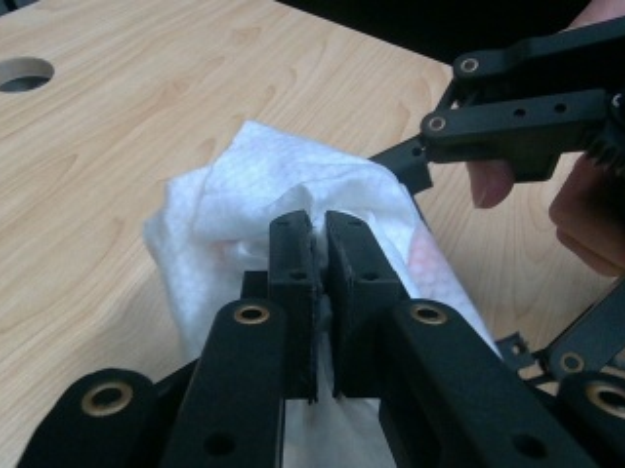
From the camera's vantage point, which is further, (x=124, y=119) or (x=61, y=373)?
(x=124, y=119)

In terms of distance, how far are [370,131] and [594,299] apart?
0.595 feet

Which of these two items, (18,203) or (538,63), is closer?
(538,63)

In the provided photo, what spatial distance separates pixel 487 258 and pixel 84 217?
0.243 meters

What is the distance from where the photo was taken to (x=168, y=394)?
0.064 m

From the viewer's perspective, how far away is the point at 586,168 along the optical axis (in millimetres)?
165

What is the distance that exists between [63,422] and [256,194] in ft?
0.230

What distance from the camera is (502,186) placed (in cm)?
15.0

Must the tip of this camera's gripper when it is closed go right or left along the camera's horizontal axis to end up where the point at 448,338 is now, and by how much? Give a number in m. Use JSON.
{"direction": "right", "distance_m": 0.021}

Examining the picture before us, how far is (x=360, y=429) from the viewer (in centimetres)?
8.3

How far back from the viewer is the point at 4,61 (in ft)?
1.040

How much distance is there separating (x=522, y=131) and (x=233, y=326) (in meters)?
0.109

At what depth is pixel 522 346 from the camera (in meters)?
0.114

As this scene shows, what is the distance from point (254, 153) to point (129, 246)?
145 millimetres

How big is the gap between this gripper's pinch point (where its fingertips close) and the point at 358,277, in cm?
3.9

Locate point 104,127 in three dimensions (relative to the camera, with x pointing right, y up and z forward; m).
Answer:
(-0.147, 0.075, 0.287)

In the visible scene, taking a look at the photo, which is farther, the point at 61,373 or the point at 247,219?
the point at 61,373

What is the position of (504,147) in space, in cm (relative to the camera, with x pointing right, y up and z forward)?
(6.0, 2.8, 14.0)

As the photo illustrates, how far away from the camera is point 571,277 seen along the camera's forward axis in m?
0.270

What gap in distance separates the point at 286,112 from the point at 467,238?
0.531ft

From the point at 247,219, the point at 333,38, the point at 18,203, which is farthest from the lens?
the point at 333,38

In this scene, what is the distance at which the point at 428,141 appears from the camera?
139 mm

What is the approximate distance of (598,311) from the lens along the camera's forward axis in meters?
0.112

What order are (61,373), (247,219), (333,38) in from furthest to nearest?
1. (333,38)
2. (61,373)
3. (247,219)

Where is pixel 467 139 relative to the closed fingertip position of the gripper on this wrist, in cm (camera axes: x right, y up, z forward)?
(4.9, 3.7, 2.3)

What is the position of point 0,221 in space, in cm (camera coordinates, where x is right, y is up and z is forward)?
(-17.8, 0.7, 22.7)

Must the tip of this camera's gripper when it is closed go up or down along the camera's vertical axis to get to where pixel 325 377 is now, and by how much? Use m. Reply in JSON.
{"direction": "down", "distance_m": 0.021}
